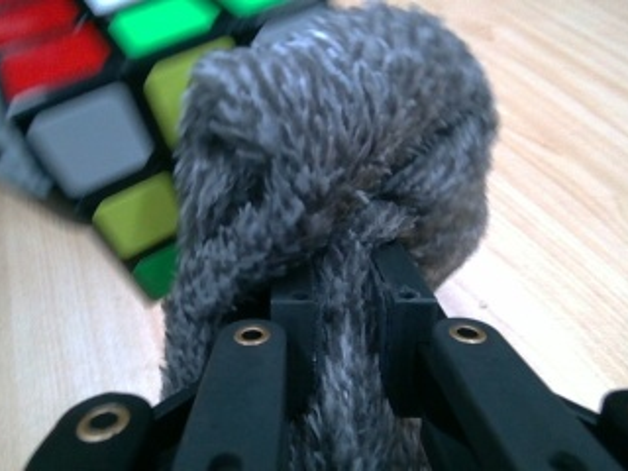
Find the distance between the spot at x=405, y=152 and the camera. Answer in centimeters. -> 8.7
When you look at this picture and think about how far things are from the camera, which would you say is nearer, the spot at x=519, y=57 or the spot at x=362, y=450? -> spot at x=362, y=450
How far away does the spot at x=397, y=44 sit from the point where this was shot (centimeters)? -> 8.1
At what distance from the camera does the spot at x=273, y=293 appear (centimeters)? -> 7.7
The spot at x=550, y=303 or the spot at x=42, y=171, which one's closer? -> spot at x=42, y=171
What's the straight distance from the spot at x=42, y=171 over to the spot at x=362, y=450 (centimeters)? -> 7.6
